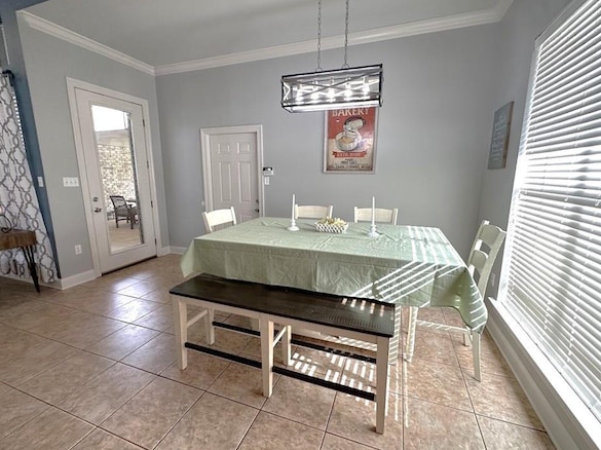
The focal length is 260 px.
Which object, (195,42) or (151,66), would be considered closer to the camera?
(195,42)

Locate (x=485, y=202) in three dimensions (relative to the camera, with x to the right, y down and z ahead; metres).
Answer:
(1.93, -0.23, 2.69)

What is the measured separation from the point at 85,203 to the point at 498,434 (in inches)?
170

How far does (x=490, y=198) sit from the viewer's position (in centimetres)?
254

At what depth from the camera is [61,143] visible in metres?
2.97

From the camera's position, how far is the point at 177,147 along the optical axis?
13.4 ft

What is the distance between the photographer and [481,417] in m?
1.43

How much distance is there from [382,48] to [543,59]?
1.59 metres

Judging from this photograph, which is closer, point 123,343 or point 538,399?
point 538,399

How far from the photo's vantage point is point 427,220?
3050 mm

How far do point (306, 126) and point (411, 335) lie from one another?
2.60 metres

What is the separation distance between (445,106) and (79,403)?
3896mm

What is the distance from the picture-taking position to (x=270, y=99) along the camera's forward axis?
11.3 feet

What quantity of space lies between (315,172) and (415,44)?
174cm

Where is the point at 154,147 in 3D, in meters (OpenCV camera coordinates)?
(-2.24, -1.20, 4.08)

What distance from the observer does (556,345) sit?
1464mm

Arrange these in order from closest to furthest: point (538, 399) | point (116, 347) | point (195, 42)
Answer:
point (538, 399), point (116, 347), point (195, 42)

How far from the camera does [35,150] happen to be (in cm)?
283

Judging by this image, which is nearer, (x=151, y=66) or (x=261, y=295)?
(x=261, y=295)

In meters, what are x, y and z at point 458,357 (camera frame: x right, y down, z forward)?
(1.17, 0.97, 1.91)

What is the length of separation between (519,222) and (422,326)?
1120 mm

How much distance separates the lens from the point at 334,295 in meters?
1.68

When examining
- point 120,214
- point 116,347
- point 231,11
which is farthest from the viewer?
point 120,214
